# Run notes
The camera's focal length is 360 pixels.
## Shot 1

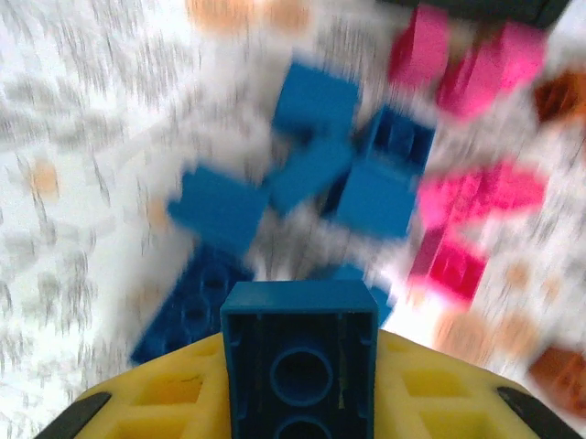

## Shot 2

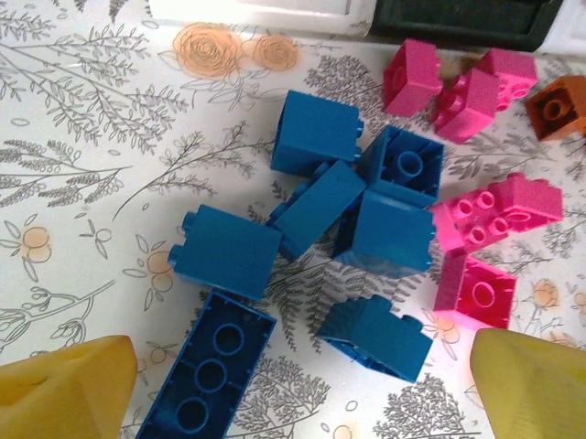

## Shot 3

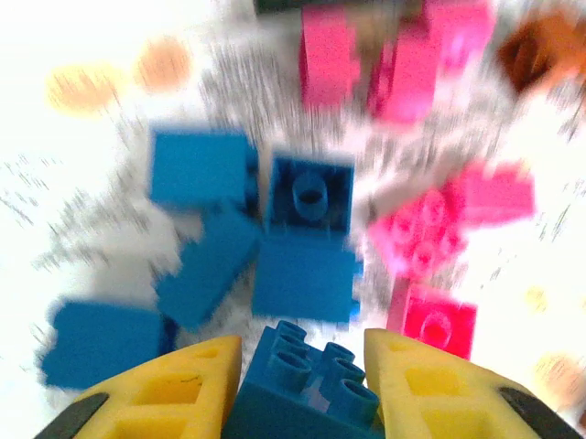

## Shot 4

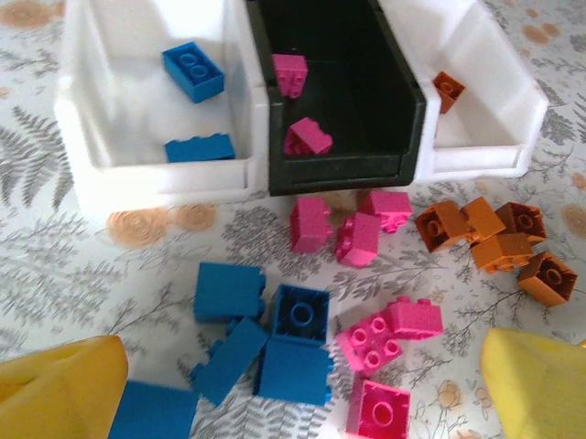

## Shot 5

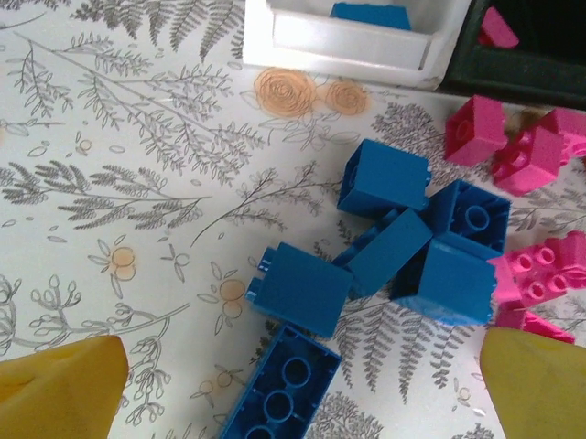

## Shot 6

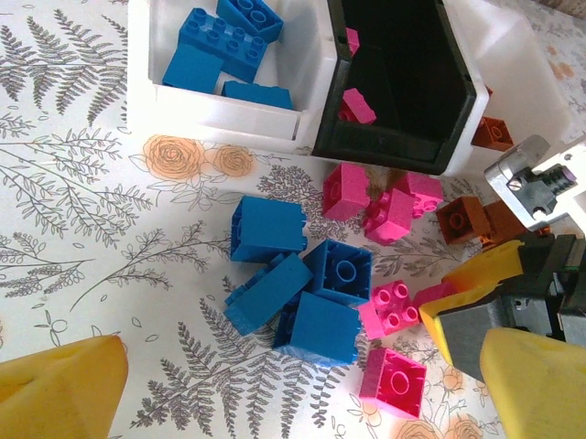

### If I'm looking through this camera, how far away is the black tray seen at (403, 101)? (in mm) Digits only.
339

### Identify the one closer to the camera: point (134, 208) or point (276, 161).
point (134, 208)

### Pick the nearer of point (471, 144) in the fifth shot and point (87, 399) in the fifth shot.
point (87, 399) in the fifth shot

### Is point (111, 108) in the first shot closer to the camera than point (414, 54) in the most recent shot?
Yes.

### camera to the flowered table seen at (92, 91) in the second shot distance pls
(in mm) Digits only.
191

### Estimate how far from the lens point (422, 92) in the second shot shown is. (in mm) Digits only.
206

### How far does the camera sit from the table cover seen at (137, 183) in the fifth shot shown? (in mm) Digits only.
194

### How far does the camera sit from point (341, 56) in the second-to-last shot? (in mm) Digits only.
203

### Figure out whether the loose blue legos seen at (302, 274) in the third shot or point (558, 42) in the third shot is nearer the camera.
loose blue legos seen at (302, 274) in the third shot

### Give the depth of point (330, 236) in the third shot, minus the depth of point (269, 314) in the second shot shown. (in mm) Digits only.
-46

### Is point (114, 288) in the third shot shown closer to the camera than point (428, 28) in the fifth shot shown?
Yes.

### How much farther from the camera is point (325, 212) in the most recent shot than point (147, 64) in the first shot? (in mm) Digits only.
67

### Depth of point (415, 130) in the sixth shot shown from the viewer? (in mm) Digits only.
319

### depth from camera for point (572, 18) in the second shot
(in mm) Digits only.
225

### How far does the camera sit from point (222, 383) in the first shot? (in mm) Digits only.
67

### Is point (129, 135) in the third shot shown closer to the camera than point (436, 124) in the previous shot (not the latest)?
Yes.

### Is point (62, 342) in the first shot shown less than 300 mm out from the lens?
Yes.

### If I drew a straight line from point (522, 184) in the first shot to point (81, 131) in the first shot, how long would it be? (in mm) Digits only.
245

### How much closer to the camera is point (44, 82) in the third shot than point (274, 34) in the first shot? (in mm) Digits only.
40

